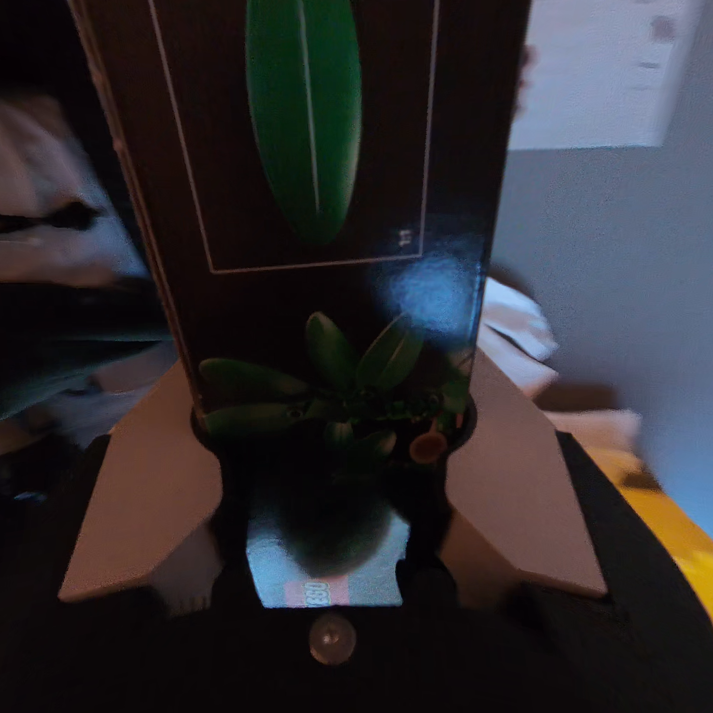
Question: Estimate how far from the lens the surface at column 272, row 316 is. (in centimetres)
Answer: 6.8 cm

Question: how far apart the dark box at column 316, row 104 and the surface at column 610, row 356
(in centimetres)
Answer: 39.6 cm

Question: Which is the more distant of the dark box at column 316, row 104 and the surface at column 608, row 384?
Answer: The surface at column 608, row 384

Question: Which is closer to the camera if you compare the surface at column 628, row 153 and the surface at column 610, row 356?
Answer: The surface at column 628, row 153

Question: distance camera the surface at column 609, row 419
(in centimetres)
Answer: 36.8 cm

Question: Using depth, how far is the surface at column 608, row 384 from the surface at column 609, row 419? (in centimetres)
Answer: 3.4 cm

